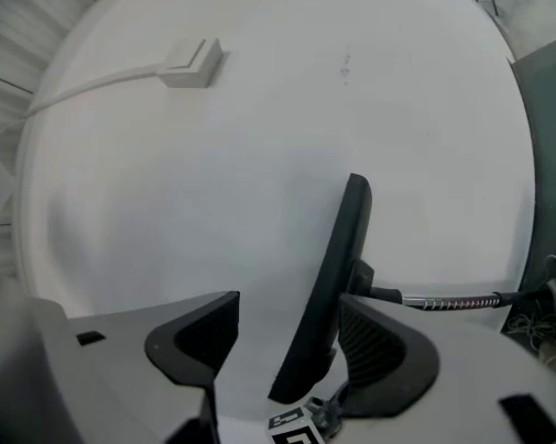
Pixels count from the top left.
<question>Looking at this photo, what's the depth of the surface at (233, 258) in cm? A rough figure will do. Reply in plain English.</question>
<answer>About 25 cm.</answer>
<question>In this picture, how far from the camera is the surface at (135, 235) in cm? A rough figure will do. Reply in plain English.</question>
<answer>The surface at (135, 235) sits about 25 cm away.</answer>
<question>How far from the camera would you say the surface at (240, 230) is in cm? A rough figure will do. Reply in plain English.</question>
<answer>It's 24 cm away.</answer>
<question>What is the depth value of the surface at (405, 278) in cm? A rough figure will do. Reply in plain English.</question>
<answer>It's roughly 25 cm from the lens.</answer>
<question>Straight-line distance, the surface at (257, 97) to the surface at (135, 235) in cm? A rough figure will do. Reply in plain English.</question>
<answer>I get 31 cm.</answer>
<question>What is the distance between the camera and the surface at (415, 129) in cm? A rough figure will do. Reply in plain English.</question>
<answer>Somewhere near 22 cm.</answer>
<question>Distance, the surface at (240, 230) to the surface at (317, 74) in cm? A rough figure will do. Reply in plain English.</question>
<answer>I'd say 29 cm.</answer>
